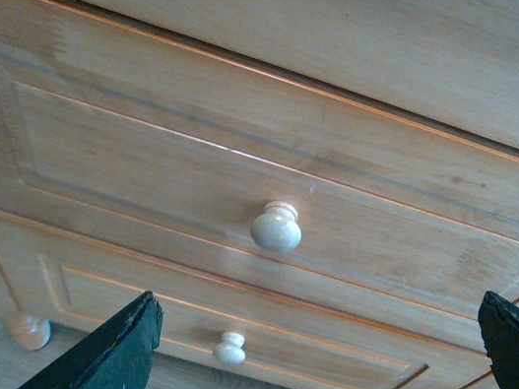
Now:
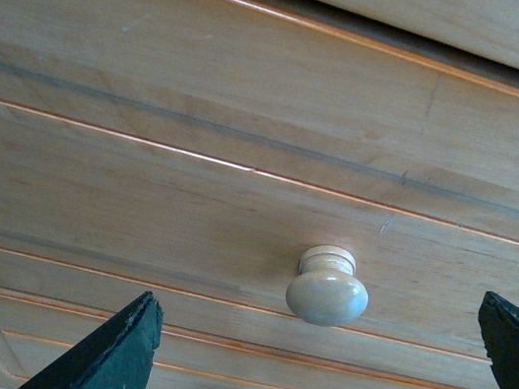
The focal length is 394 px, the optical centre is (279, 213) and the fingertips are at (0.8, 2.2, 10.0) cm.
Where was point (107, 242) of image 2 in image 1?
[142, 196]
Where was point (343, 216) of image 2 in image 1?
[286, 180]
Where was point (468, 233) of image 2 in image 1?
[364, 195]
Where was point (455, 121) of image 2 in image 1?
[339, 123]
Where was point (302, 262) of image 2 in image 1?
[263, 211]
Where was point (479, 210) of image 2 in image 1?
[367, 179]
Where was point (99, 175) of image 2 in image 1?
[141, 150]
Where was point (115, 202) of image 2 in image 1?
[149, 168]
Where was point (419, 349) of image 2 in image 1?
[353, 287]
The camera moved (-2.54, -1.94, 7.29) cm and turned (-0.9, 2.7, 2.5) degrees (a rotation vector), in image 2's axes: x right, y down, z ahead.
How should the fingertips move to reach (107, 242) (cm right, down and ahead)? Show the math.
In image 1: (142, 196)
Lens distortion: small
Corrected for the turn = (142, 196) rotated by (0.9, -2.7, -2.5) degrees = (120, 196)
Disparity in y = 196 - 242 = -46 px
Pixels from centre = 196 - 213 = -17 px
Depth = (focal length * move down - pixels from centre * move ahead) / disparity = (394 * (-1.94) - (-17) * 7.29) / (-46) = (-764.36 - (-123.93)) / (-46) = -640.43 / (-46) = 13.9 cm
Right of the camera = (x - centre x) * depth / focal length = (107 - 279) * 13.9 / 394 = -6.1 cm
Down from the camera = (y - centre y) * depth / focal length = (242 - 213) * 13.9 / 394 = 1.0 cm
From the fingertips = (right, down, depth) - fingertips = (-6.1, 1.0, 13.9) - (0.8, 2.2, 10.0) = (-6.9, -1.2, 3.9) cm
If I closed now, would that point be between the fingertips? no
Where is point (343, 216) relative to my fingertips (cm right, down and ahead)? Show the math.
In image 1: (286, 180)
Lens distortion: small
Corrected for the turn = (286, 180) rotated by (0.9, -2.7, -2.5) degrees = (266, 174)
Disparity in x = 266 - 343 = -77 px
Pixels from centre = 266 - 279 = -13 px
Depth = (focal length * move right - pixels from centre * move ahead) / disparity = (394 * (-2.54) - (-13) * 7.29) / (-77) = (-1000.76 - (-94.77)) / (-77) = -905.99 / (-77) = 11.8 cm
Right of the camera = (x - centre x) * depth / focal length = (343 - 279) * 11.8 / 394 = 1.9 cm
Down from the camera = (y - centre y) * depth / focal length = (216 - 213) * 11.8 / 394 = 0.1 cm
From the fingertips = (right, down, depth) - fingertips = (1.9, 0.1, 11.8) - (0.8, 2.2, 10.0) = (1.1, -2.1, 1.8) cm
If I closed now, would that point be between the fingertips? no
